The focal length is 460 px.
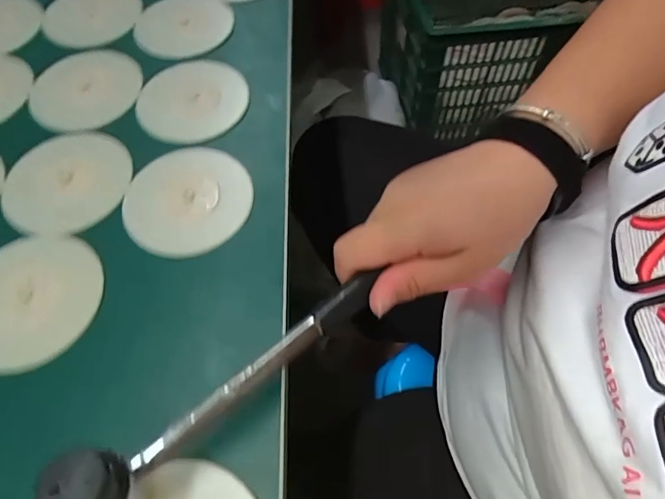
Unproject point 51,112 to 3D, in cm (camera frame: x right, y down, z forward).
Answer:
(-21.9, -10.7, 35.5)

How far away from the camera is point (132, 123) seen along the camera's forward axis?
0.351m

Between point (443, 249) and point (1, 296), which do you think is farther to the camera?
point (1, 296)

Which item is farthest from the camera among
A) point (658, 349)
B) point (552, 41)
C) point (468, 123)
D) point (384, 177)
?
point (468, 123)

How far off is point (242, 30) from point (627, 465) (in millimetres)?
409

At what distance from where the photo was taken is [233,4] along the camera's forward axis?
41.6cm

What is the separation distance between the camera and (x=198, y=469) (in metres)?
0.232

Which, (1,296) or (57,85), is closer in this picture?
(1,296)

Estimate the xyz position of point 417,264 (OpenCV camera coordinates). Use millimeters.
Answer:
(47, 8, 252)

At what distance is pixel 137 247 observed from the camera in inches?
11.66

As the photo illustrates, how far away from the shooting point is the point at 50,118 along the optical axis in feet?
1.158

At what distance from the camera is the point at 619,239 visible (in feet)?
0.692

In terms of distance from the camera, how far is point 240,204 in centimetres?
31.6

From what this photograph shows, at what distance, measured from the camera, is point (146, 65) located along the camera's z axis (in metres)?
0.385

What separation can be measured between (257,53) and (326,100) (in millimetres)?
695

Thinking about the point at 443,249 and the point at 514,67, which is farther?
the point at 514,67

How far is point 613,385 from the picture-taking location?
0.201 m

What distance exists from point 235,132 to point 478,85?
2.800 ft

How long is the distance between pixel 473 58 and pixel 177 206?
0.860 metres

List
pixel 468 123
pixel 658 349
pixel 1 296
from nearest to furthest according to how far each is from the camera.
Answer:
1. pixel 658 349
2. pixel 1 296
3. pixel 468 123

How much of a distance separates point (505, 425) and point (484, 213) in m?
0.159

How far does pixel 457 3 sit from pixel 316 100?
0.586m

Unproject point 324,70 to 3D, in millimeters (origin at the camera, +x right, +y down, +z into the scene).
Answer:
(-21, -485, 1228)
